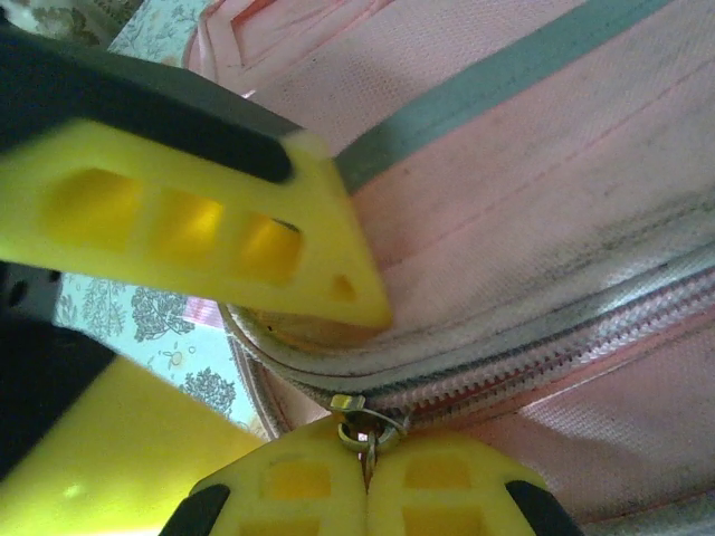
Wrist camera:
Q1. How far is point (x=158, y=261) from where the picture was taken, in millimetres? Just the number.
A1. 59

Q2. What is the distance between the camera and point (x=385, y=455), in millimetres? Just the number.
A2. 71

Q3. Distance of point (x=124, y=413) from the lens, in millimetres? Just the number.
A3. 100

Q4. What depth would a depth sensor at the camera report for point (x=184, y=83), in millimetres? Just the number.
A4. 64

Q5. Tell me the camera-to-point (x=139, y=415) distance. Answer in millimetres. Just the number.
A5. 102

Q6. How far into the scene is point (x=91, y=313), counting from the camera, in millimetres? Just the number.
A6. 351

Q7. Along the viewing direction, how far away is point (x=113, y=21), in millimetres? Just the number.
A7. 566

